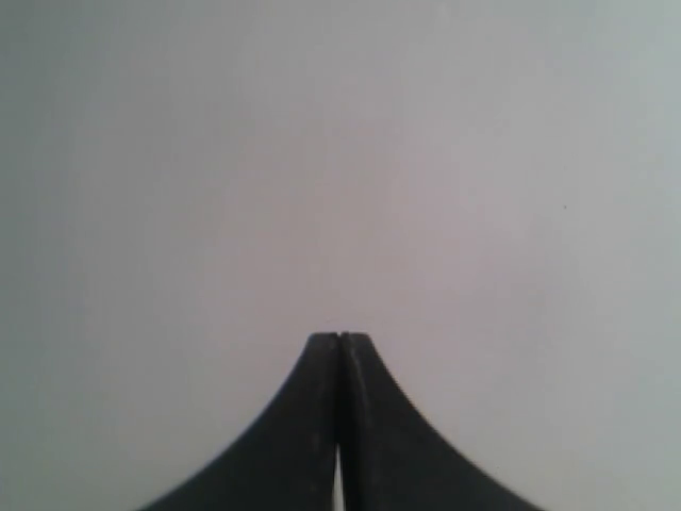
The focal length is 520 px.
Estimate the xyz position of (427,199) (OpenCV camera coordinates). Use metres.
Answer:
(0.079, -0.028, 0.465)

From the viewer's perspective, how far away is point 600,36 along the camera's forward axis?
18.63 inches

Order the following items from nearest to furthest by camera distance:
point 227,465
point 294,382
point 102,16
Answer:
point 227,465 < point 294,382 < point 102,16

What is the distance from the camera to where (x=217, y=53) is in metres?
0.448

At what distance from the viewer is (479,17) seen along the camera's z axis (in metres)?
0.465

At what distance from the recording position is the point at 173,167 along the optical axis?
44.8 centimetres

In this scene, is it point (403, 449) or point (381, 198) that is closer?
point (403, 449)

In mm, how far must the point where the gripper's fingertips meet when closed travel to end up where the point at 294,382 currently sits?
31

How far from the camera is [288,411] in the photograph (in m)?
0.083

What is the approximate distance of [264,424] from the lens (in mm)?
81

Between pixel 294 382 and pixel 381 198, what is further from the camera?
pixel 381 198

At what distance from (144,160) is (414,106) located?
23.8 centimetres

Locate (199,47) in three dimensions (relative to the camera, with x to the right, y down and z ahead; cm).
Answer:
(-11.8, -15.6, 44.7)

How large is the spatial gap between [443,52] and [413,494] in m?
0.451

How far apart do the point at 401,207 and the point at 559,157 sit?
5.87 inches

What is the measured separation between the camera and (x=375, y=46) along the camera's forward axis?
45.8 centimetres

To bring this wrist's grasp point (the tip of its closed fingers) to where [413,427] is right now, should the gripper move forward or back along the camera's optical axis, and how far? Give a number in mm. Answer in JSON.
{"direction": "back", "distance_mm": 38}

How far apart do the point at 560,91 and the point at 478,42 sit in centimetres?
8.6

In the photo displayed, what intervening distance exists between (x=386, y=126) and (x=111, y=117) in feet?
0.769

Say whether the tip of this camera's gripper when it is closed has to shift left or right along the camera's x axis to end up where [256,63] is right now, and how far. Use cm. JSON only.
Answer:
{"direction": "left", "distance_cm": 7.1}

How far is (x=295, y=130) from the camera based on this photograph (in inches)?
17.92

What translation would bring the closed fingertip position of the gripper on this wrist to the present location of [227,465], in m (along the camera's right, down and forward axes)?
(-0.016, -0.001, -0.051)

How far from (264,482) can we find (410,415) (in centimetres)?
2.7

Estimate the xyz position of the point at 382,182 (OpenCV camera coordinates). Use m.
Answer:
(0.039, -0.043, 0.462)

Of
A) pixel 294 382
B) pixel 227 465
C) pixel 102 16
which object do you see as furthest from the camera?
pixel 102 16

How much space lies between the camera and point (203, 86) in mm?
448

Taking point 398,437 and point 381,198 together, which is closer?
point 398,437
